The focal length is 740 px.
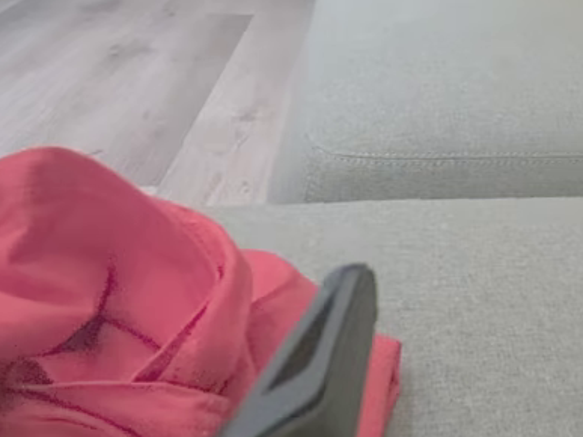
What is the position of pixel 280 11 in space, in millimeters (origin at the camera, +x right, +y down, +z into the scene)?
(-26, -670, 2492)

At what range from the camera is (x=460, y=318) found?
0.35 metres

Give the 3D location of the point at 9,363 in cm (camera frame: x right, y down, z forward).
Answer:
(-7.0, 3.8, 21.7)

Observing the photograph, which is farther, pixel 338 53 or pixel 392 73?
pixel 338 53

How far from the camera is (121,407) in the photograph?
8.37 inches

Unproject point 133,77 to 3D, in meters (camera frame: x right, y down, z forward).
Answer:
(-0.353, -0.332, 1.911)

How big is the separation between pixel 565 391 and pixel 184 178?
3.760 ft

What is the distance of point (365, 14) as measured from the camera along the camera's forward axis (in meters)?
0.98

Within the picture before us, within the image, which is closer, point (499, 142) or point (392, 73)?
point (499, 142)

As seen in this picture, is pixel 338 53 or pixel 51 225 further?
pixel 338 53

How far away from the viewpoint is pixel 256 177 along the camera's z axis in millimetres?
1383

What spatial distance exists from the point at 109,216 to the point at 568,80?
583 mm

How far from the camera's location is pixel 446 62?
765 millimetres

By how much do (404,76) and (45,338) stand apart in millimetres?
580

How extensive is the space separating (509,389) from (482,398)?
1.3cm

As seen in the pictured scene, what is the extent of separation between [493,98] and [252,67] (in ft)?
4.37

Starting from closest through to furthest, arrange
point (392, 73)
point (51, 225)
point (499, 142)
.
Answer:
point (51, 225) < point (499, 142) < point (392, 73)

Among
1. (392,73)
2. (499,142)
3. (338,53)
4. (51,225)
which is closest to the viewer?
(51,225)

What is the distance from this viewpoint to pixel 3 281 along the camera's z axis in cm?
23.3

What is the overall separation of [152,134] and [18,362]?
1388 mm

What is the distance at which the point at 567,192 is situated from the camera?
24.65 inches

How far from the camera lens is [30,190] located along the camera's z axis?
23.9 cm

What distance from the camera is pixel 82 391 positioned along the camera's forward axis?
0.21m
